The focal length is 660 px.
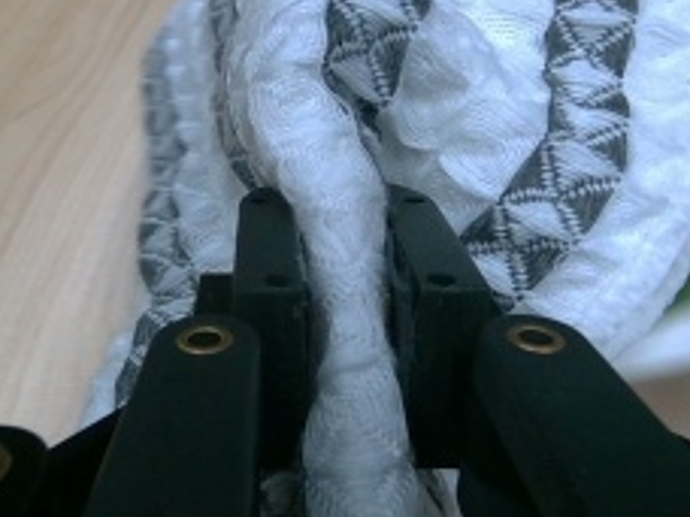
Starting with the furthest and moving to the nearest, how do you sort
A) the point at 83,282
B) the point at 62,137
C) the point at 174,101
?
the point at 62,137, the point at 83,282, the point at 174,101

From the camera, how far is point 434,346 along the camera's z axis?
0.085m

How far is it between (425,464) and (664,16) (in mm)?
98

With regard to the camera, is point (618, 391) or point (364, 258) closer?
point (618, 391)

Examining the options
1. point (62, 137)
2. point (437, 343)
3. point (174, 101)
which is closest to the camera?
point (437, 343)

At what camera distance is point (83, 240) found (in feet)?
0.723

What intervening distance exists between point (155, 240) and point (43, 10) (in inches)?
6.76

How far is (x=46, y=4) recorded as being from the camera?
0.257m

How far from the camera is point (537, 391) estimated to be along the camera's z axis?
0.224 ft

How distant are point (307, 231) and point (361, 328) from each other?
1.8cm

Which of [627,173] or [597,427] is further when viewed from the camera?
[627,173]

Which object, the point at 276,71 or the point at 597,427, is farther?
the point at 276,71

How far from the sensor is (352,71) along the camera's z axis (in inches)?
4.79

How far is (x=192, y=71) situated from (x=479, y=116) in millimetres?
72

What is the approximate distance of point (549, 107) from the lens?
12.3 centimetres

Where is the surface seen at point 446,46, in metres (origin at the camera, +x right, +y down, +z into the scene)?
(0.018, -0.038, 0.120)

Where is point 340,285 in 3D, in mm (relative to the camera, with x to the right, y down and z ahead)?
(-1, 4, 96)

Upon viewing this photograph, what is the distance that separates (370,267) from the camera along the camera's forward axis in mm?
98

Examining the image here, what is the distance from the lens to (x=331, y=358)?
0.295 feet

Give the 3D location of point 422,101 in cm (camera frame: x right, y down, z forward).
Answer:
(1.4, -2.9, 12.3)

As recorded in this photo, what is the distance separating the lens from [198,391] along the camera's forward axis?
0.066 metres

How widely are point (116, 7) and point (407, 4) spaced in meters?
0.177
